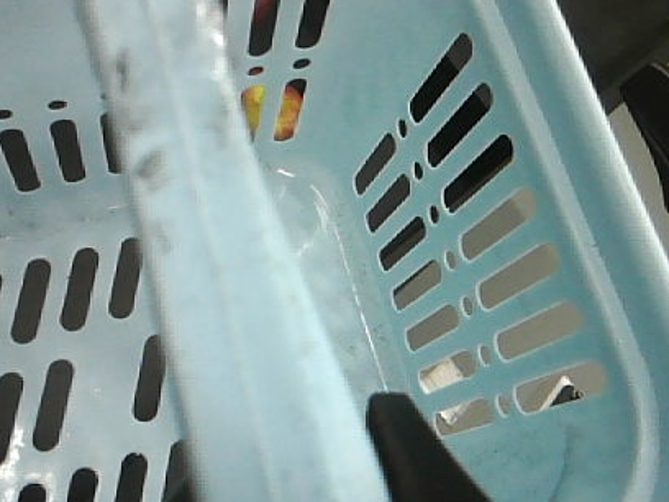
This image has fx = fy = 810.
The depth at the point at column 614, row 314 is 8.4 in.
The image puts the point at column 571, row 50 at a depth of 8.7 in.
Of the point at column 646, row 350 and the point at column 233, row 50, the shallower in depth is the point at column 646, row 350.
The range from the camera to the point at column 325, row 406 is 3.1 in.
